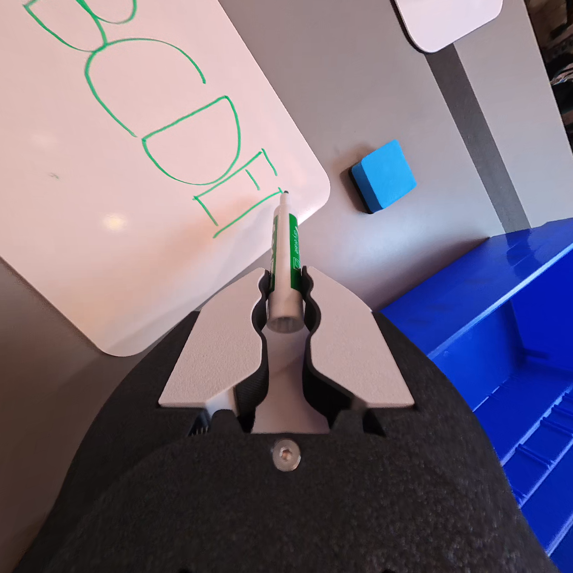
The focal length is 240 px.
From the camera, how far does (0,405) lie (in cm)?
15.5

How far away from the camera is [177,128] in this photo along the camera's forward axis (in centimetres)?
18.1

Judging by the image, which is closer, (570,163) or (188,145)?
(188,145)

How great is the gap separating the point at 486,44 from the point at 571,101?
165.2 cm

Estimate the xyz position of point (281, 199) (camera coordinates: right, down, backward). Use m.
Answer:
(-0.004, -0.065, -0.178)

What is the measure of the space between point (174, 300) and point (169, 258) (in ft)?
0.10

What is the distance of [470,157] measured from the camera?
28.5 cm

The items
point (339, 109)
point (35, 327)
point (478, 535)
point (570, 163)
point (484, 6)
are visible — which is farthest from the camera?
point (570, 163)

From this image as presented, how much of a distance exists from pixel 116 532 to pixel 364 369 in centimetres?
6.3

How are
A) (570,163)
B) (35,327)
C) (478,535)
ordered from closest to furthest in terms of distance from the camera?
1. (478,535)
2. (35,327)
3. (570,163)

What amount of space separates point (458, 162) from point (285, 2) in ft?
0.77

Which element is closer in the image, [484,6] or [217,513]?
[217,513]

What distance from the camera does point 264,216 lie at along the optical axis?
20.6 cm

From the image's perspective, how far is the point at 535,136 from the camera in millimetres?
323

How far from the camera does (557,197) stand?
1.135 feet

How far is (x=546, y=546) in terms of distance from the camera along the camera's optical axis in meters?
0.19

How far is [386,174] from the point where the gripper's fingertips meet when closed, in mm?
155

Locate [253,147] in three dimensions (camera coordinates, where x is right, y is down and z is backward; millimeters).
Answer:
(-27, -116, -201)

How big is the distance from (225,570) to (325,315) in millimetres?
69

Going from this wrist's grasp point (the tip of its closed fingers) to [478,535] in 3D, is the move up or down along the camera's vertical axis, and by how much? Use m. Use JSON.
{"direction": "down", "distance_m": 0.049}

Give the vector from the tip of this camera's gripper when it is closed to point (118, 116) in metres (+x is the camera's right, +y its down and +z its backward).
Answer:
(-0.117, -0.111, -0.024)

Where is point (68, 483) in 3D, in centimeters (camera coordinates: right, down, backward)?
(-4.4, 4.0, -4.9)

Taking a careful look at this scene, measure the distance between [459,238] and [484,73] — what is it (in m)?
0.20

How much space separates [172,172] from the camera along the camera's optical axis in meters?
0.18

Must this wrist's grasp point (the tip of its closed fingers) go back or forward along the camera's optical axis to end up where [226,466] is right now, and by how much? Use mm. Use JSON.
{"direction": "back", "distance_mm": 96}

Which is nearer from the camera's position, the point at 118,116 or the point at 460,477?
the point at 460,477

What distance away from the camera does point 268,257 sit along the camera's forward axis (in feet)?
0.69
